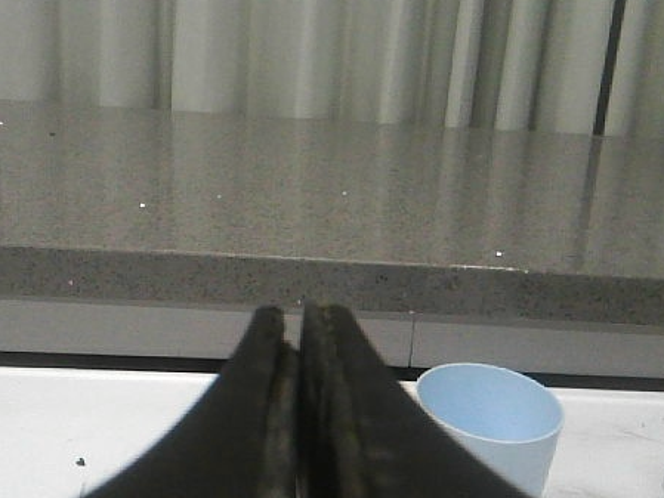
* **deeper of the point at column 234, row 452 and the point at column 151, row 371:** The point at column 151, row 371.
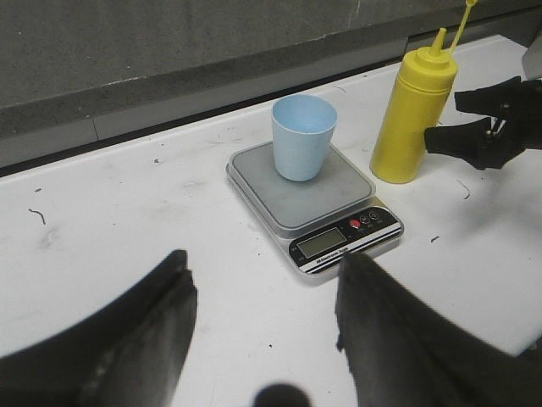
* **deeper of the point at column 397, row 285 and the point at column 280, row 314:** The point at column 280, row 314.
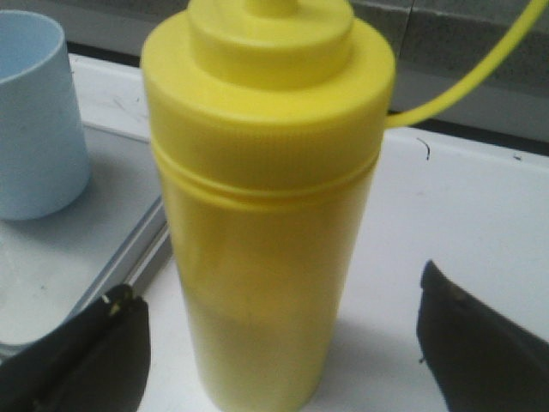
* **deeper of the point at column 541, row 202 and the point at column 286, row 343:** The point at column 541, row 202.
